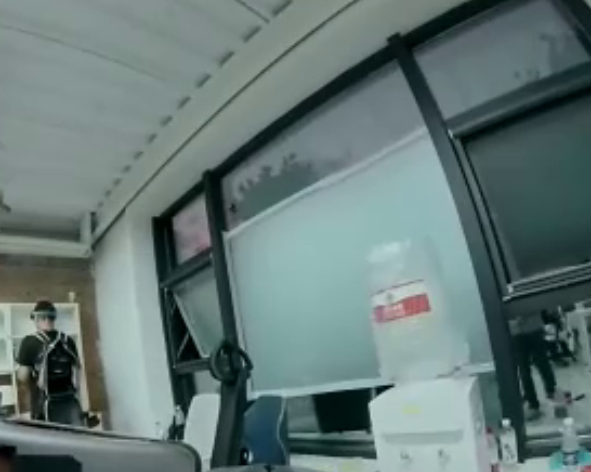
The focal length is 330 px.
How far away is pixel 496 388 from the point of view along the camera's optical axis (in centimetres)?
128.0

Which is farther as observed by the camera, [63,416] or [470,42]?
[63,416]

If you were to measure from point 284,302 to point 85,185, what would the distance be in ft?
7.679

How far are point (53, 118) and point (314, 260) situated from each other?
2153mm

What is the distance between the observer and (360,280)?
1841 mm

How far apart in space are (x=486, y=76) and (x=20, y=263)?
4292 mm

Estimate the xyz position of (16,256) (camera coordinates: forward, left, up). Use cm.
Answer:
(290.7, 302.4, -8.0)

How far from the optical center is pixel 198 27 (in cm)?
187.4

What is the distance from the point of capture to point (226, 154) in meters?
2.699

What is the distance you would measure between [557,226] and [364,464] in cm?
147.6

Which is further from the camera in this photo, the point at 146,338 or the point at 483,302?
the point at 146,338

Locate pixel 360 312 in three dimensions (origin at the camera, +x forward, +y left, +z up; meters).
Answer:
(1.800, -0.371, -0.424)

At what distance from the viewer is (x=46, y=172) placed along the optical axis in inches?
99.67

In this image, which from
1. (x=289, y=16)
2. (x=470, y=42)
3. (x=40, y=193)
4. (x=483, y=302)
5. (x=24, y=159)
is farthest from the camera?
(x=40, y=193)

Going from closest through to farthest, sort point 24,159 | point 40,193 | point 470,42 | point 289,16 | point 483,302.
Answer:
1. point 483,302
2. point 470,42
3. point 289,16
4. point 24,159
5. point 40,193

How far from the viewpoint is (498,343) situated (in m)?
1.239

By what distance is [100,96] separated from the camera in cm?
208.5

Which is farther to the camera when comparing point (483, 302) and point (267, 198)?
point (267, 198)

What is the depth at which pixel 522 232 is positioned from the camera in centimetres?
136.2

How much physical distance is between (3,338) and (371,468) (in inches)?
132.10

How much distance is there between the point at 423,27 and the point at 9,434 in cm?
232.5

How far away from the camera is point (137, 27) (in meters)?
1.724

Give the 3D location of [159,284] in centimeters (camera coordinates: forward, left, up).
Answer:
(307.2, 135.5, -45.0)
